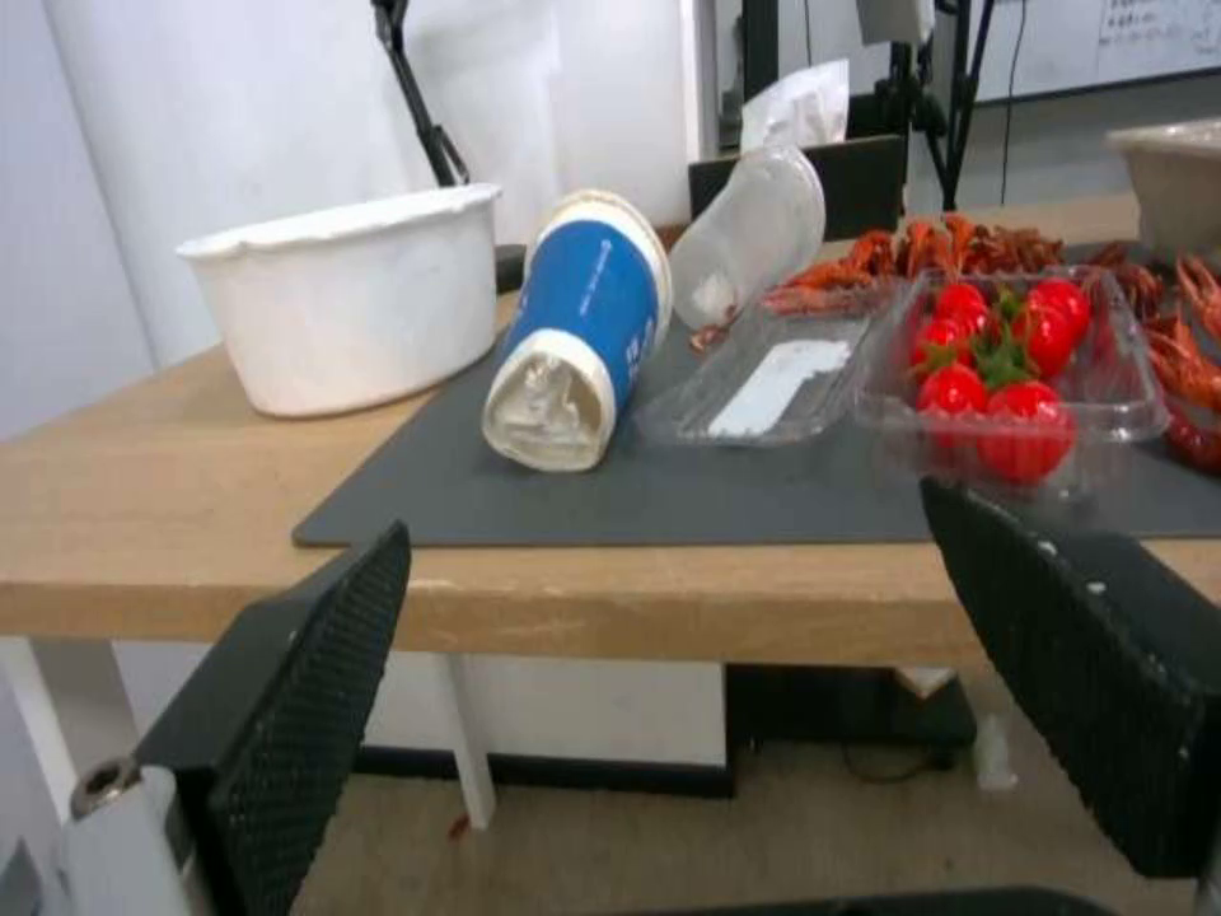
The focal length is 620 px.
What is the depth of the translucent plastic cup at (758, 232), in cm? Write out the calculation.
True size ≈ 15.5 cm
Opposite edges: (688, 325), (810, 164)
Size in the image = √((810 − 688)² + (325 − 164)²) = 202 px
Distance from the camera = focal length × true size ÷ size in the image = 620 × 15.5 ÷ 202 = 47.6 cm
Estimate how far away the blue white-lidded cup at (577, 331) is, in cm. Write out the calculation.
True size ≈ 7.2 cm
Opposite edges: (516, 313), (649, 354)
Size in the image = √((649 − 516)² + (354 − 313)²) = 139 px
Distance from the camera = focal length × true size ÷ size in the image = 620 × 7.2 ÷ 139 = 32.1 cm
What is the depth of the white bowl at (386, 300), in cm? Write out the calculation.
True size ≈ 18.7 cm
Opposite edges: (221, 333), (493, 279)
Size in the image = √((493 − 221)² + (333 − 279)²) = 277 px
Distance from the camera = focal length × true size ÷ size in the image = 620 × 18.7 ÷ 277 = 41.9 cm
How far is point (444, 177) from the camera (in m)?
0.728
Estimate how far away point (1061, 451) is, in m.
0.215
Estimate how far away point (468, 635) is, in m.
0.243
